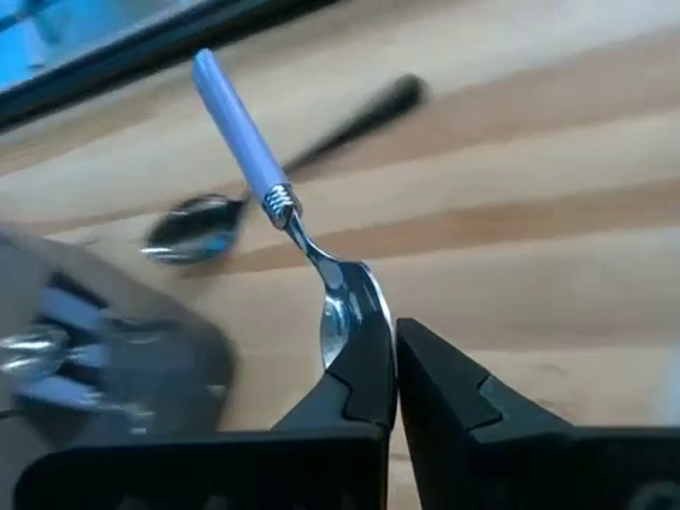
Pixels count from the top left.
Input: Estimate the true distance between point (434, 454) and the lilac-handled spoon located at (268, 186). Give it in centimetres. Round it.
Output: about 9 centimetres
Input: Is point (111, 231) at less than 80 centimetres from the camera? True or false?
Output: true
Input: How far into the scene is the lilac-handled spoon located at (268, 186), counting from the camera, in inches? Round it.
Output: about 5 inches
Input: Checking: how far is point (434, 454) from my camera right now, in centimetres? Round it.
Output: about 7 centimetres
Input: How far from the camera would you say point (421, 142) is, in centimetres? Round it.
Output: about 21 centimetres
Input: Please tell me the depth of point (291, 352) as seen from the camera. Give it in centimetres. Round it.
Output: about 23 centimetres
